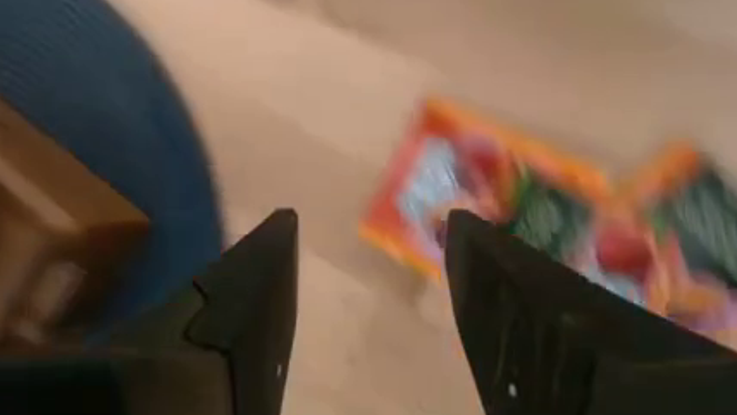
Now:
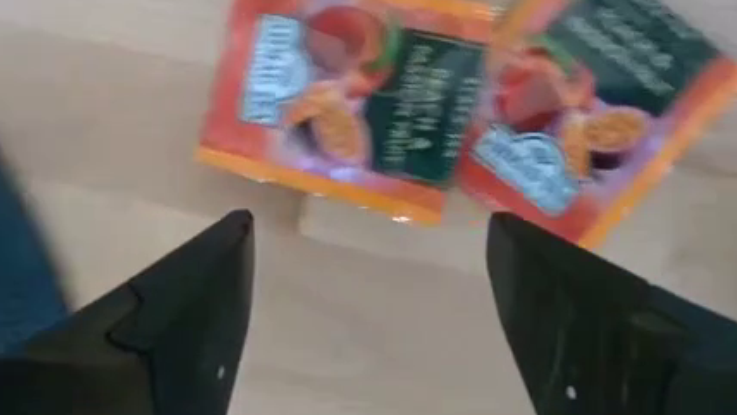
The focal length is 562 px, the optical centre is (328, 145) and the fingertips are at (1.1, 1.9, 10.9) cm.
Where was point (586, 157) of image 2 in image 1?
[667, 307]
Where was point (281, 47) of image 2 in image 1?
[437, 165]
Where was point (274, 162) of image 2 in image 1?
[410, 248]
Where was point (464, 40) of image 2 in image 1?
[579, 194]
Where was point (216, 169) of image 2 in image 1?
[367, 243]
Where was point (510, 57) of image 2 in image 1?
[614, 215]
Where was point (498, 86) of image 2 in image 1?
[600, 235]
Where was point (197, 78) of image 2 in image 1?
[371, 175]
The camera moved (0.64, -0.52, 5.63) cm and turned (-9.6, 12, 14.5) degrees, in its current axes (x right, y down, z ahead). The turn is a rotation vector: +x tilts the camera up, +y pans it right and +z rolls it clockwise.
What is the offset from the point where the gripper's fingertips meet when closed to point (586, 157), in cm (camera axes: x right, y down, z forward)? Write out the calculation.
Same point in image 1: (667, 307)
Lens distortion: small
Corrected for the turn = (667, 307) rotated by (9.6, -12, -14.5) degrees = (533, 134)
Parallax in x = 533 - 586 = -53 px
Pixels from centre = 533 - 328 = 205 px
Depth = (focal length * move right - pixels from centre * move ahead) / parallax = (562 * 0.64 - 205 * 5.63) / (-53) = (359.68 - 1154.15) / (-53) = -794.47 / (-53) = 15.0 cm
Right of the camera = (x - centre x) * depth / focal length = (586 - 328) * 15.0 / 562 = 6.9 cm
Down from the camera = (y - centre y) * depth / focal length = (157 - 145) * 15.0 / 562 = 0.3 cm
Offset = (right, down, depth) - fingertips = (6.9, 0.3, 15.0) - (1.1, 1.9, 10.9) = (5.8, -1.6, 4.1) cm
Between the fingers? no
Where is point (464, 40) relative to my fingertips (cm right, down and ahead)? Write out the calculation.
Same point in image 1: (579, 194)
Lens distortion: small, but the point shifts too little to triangulate reliably
Depth: about 15.2 cm
Right of the camera = (x - centre x) * depth / focal length = (464 - 328) * 15.2 / 562 = 3.7 cm
Down from the camera = (y - centre y) * depth / focal length = (40 - 145) * 15.2 / 562 = -2.8 cm
Offset = (right, down, depth) - fingertips = (3.7, -2.8, 15.2) - (1.1, 1.9, 10.9) = (2.6, -4.7, 4.3) cm
Between the fingers? no
